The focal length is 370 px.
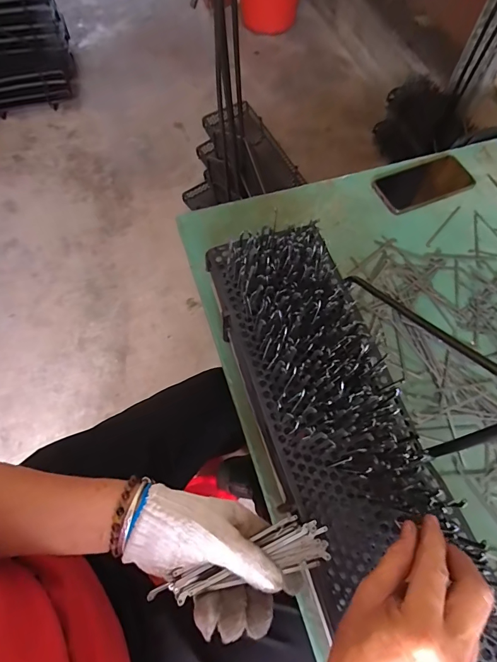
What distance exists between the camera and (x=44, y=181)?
4.781 ft

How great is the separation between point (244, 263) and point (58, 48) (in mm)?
1894

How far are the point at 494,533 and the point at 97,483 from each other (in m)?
0.420

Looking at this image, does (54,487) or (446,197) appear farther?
(446,197)

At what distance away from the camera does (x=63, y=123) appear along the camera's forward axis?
1.641 m

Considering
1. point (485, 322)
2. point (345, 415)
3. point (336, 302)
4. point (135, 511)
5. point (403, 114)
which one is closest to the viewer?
point (135, 511)

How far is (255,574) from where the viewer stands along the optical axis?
0.284 meters

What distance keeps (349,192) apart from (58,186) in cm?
128.8

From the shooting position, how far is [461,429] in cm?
45.7

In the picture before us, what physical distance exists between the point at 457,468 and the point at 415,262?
0.295 meters

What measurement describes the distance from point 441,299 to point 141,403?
0.472 meters

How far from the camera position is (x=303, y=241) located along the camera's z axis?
0.423 m

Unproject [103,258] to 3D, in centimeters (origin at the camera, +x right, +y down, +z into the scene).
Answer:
(-49.8, -25.1, 128.7)

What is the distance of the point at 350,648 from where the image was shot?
9.36 inches

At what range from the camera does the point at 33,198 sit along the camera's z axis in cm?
140.5

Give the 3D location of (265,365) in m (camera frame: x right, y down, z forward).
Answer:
(0.019, 0.037, 0.404)

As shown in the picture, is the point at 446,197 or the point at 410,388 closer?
the point at 410,388

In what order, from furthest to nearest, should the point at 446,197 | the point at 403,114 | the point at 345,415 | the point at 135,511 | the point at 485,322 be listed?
the point at 403,114 → the point at 446,197 → the point at 485,322 → the point at 345,415 → the point at 135,511

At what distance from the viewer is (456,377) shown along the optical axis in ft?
1.587

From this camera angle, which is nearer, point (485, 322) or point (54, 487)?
point (54, 487)

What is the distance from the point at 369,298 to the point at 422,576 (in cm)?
36.2

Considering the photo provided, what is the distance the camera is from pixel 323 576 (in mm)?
335

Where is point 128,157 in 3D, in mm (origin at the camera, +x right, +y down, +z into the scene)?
(-515, -749, 1611)
